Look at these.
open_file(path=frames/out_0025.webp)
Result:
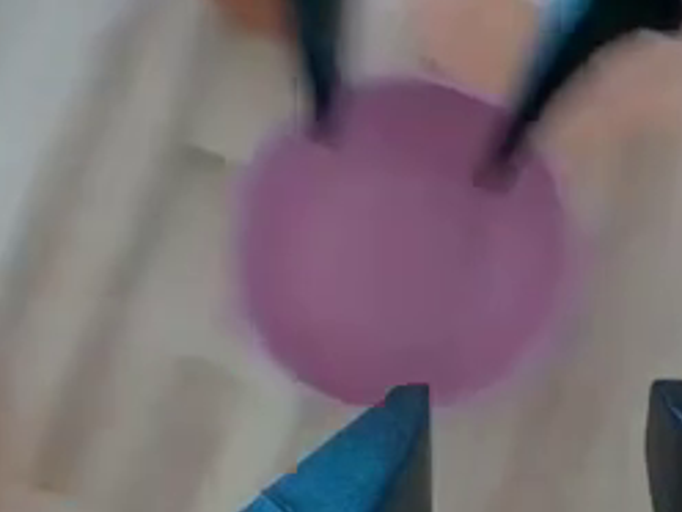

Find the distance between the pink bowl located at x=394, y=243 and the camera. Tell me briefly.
It's roughly 44.3 centimeters from the lens.
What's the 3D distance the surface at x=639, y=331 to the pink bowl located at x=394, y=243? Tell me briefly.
Estimated: 13.2 centimeters.
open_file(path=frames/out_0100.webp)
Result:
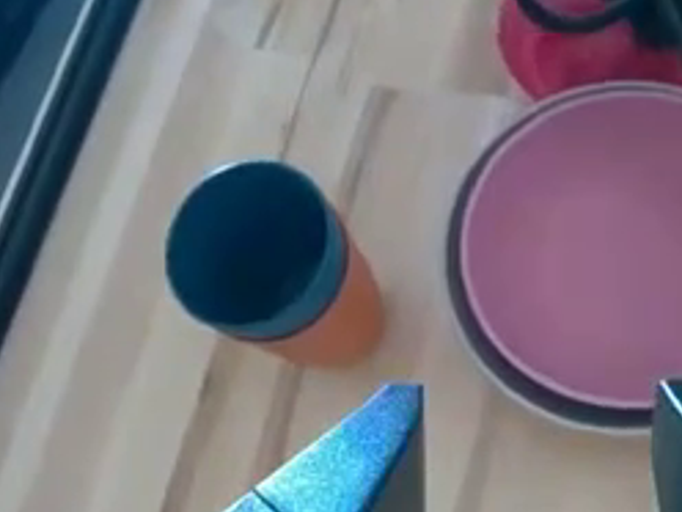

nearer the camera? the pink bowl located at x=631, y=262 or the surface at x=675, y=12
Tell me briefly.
The surface at x=675, y=12 is in front.
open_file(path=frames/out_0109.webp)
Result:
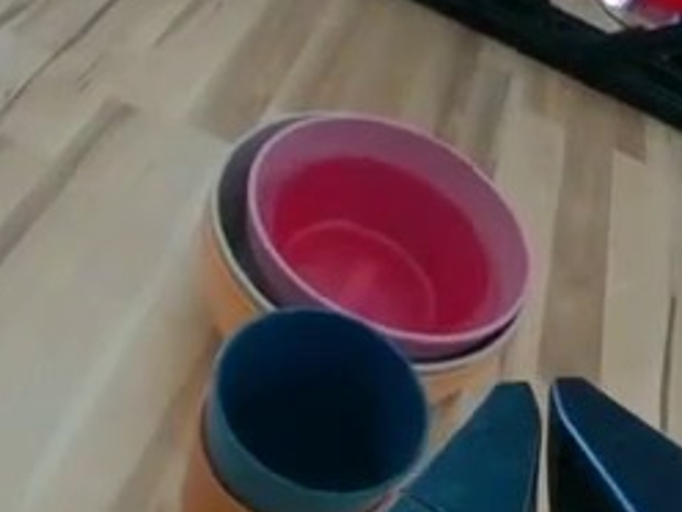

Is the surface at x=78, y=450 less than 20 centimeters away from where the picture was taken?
no
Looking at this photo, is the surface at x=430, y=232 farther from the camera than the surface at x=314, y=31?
no
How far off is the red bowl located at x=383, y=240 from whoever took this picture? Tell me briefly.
About 52.1 centimeters from the camera.
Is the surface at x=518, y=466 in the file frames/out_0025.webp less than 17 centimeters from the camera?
no
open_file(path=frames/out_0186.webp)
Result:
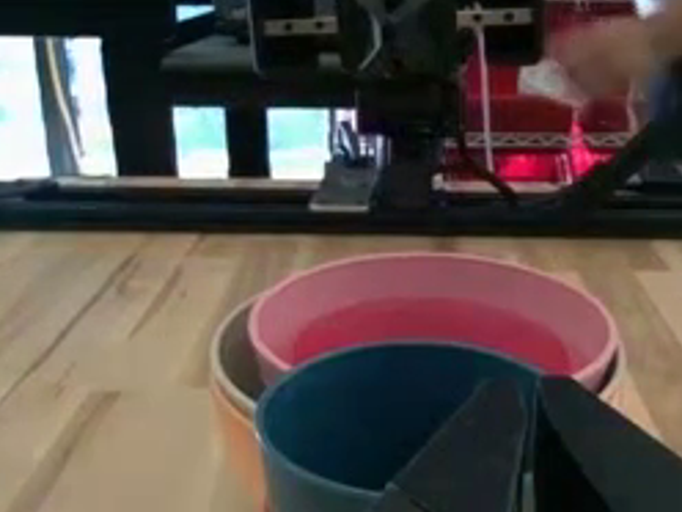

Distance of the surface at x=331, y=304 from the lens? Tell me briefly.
About 42.4 centimeters.
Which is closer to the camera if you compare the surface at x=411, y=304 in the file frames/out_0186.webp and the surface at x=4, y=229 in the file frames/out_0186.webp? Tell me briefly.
The surface at x=411, y=304 in the file frames/out_0186.webp sits closer.
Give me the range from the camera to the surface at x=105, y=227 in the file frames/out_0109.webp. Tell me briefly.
It's about 50.6 centimeters away.
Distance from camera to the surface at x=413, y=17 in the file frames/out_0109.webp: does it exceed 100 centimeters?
no
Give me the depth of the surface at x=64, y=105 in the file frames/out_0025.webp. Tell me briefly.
The camera is 47.8 centimeters from the surface at x=64, y=105 in the file frames/out_0025.webp.
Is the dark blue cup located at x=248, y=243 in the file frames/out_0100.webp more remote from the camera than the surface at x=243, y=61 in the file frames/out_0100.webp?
no
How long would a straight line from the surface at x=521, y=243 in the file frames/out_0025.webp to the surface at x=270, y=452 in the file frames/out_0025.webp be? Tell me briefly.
Around 15.9 centimeters.
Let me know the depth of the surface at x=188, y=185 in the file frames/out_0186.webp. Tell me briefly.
Looks like 87.0 centimeters.
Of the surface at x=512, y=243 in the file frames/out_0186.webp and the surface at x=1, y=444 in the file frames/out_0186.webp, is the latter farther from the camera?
no
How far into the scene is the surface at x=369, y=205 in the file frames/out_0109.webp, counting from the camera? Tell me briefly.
51.5 centimeters or so.
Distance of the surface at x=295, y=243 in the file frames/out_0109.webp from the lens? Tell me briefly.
Its depth is about 49.6 centimeters.
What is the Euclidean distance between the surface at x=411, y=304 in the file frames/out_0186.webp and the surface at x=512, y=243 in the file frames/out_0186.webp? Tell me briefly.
Straight line: 33.8 centimeters.
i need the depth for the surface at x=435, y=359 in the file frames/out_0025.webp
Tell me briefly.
41.8 centimeters from the camera.
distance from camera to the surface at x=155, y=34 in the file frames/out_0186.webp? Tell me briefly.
Estimated at 108.3 centimeters.
